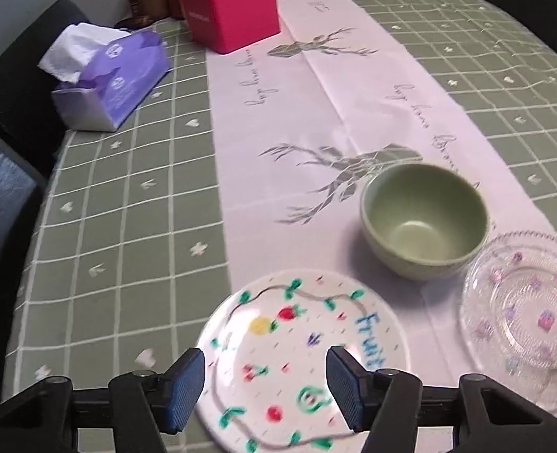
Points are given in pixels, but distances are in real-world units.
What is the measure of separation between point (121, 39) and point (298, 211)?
0.37m

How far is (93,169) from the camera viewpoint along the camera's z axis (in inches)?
17.08

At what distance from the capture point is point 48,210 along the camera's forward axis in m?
0.40

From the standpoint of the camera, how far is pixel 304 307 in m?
0.29

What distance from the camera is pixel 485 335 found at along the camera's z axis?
261 mm

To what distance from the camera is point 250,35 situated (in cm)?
57.9

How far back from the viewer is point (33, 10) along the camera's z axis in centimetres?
74.1

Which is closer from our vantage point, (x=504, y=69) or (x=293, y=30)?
(x=504, y=69)

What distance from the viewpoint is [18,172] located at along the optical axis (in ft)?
1.37

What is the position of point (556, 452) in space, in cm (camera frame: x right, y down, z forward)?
(5.3, 4.1, 5.2)

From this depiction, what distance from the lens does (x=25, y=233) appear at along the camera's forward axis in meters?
0.40

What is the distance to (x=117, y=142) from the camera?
46.4 cm

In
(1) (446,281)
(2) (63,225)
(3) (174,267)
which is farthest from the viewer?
(2) (63,225)

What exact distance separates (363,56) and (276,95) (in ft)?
0.52

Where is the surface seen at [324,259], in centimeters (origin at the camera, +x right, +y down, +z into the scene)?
(3.7, 2.7, 32.0)

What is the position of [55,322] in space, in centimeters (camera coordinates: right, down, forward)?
(-19.9, 8.2, 30.7)

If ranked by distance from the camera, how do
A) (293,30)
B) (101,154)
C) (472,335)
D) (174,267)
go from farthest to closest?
(293,30), (101,154), (174,267), (472,335)

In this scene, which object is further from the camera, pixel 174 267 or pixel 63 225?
pixel 63 225

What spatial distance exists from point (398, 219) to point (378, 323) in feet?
0.30

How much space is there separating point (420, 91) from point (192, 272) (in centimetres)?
35.7

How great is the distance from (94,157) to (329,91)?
302 mm

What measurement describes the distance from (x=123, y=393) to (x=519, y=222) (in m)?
0.36

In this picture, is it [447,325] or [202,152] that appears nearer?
[447,325]
